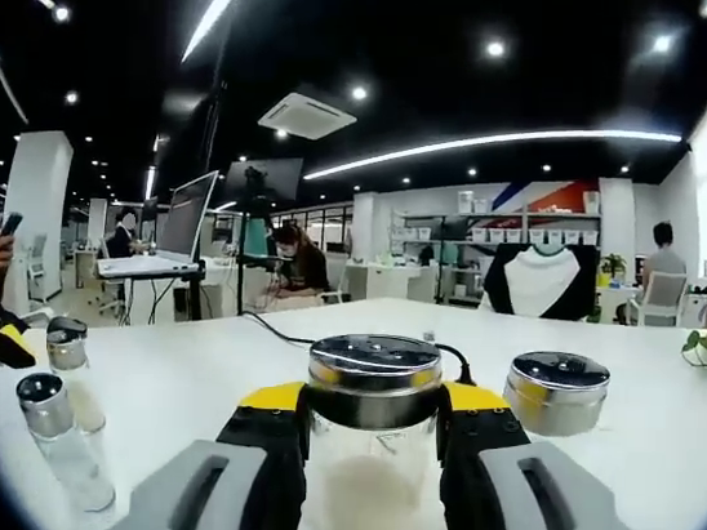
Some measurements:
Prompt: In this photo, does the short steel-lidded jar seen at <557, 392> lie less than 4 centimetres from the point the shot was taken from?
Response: No.

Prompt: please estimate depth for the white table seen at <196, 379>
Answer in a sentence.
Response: Looking through the camera, the white table seen at <196, 379> is about 29.1 centimetres away.

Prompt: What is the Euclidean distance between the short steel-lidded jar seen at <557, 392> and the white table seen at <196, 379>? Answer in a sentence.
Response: A straight line from the short steel-lidded jar seen at <557, 392> to the white table seen at <196, 379> would be 37.2 centimetres long.

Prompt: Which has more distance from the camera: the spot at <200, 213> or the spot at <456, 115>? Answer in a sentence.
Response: Given the spot at <456, 115> and the spot at <200, 213>, the farther one from the lens is the spot at <456, 115>.

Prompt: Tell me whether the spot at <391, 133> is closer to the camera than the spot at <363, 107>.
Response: No.

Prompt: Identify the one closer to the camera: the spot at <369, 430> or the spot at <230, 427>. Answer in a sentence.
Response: Between the spot at <369, 430> and the spot at <230, 427>, the lens is nearest to the spot at <230, 427>.

